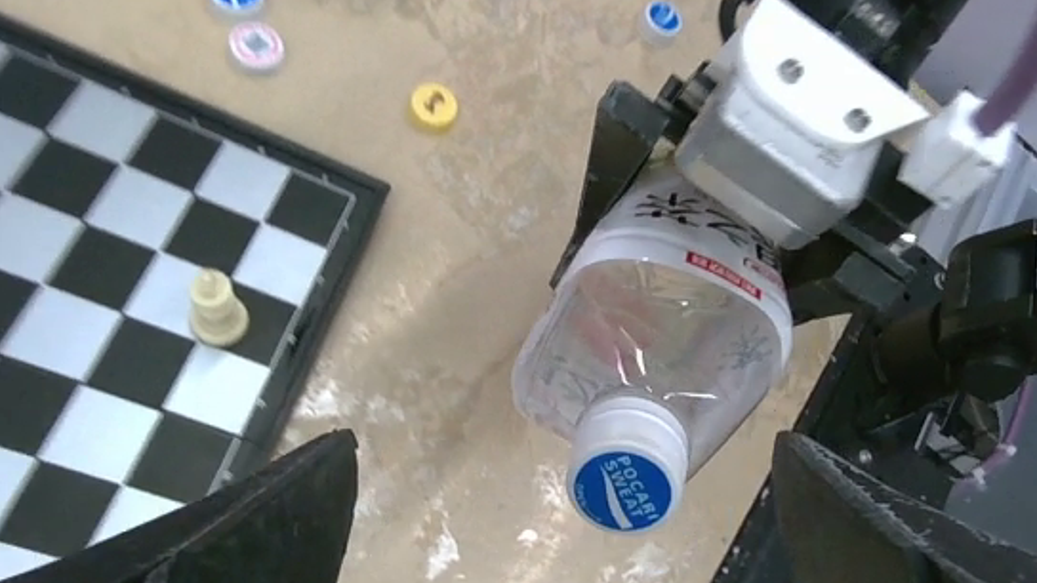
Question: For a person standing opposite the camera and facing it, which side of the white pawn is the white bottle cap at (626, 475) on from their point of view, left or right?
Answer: left

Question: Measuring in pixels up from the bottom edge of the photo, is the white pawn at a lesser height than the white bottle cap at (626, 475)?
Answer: no

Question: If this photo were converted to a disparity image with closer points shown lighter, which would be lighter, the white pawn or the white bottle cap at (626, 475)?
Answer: the white bottle cap

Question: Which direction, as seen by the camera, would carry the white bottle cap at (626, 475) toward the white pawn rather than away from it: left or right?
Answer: left

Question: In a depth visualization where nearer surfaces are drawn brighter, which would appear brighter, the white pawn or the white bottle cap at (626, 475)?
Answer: the white bottle cap

